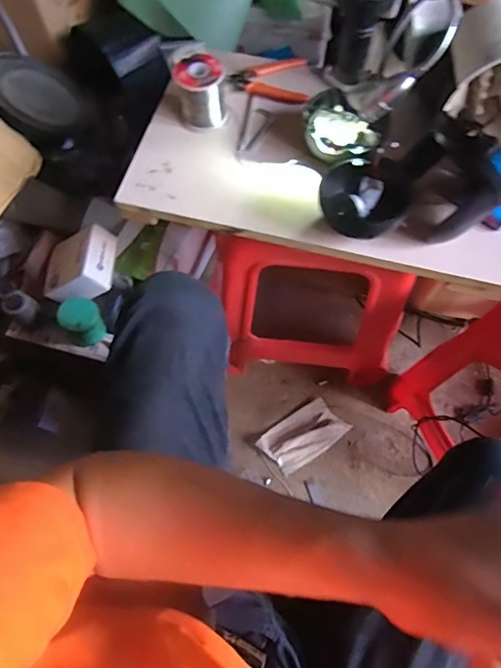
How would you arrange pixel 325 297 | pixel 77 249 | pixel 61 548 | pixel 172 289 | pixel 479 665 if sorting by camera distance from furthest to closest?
1. pixel 325 297
2. pixel 77 249
3. pixel 172 289
4. pixel 61 548
5. pixel 479 665

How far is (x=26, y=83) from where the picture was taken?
927mm

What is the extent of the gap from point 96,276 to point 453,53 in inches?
22.60

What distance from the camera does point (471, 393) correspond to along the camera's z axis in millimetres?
956

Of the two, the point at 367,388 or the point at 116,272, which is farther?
the point at 367,388

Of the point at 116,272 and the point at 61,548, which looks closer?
the point at 61,548

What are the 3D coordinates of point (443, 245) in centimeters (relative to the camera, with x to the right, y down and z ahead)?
(22.8, -10.4, 54.1)

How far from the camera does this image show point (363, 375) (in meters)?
0.933

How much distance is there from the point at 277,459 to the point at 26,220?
0.711 meters

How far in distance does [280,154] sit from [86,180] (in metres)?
0.446

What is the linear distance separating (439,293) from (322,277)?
25.1 centimetres

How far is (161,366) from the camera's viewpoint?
18.88 inches

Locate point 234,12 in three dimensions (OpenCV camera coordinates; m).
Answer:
(-0.030, -0.604, 0.872)

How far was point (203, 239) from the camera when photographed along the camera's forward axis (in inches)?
37.36

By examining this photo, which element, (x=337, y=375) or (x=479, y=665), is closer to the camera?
(x=479, y=665)

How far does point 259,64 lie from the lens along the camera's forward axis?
667 mm

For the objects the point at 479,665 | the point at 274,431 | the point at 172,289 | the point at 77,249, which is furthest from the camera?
the point at 274,431

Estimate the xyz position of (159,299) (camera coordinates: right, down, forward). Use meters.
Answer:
(-0.096, -0.036, 0.487)

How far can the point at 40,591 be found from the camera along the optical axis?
0.788ft

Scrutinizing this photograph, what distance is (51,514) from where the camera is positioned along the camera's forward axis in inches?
10.61

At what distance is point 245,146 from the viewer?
615 mm

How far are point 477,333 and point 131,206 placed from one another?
0.518 metres

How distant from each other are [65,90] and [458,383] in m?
1.039
